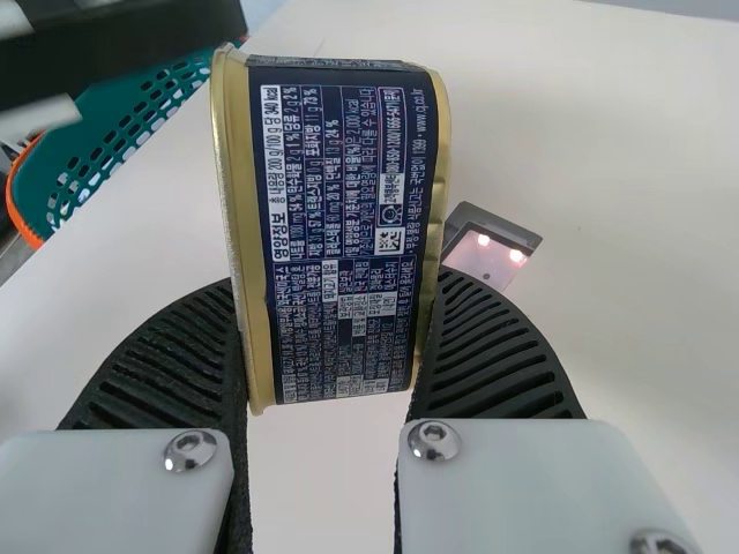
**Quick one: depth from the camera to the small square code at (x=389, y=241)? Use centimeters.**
about 9.4 centimeters

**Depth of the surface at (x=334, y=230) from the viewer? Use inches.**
about 3.6 inches

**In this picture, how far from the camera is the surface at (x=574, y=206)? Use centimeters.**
about 28.2 centimeters

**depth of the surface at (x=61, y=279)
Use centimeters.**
about 43.7 centimeters

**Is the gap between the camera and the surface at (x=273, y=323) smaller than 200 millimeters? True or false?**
true

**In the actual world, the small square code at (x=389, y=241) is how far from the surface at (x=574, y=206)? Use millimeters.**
about 227 millimeters

